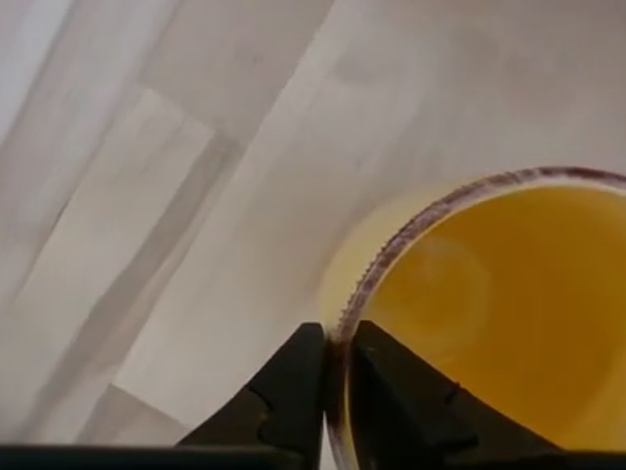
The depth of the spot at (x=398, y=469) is 7 cm.
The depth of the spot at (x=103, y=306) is 20 cm.
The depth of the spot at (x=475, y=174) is 20 cm.
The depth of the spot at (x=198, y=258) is 20 cm.
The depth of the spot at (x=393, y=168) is 20 cm.
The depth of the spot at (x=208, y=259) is 20 cm.
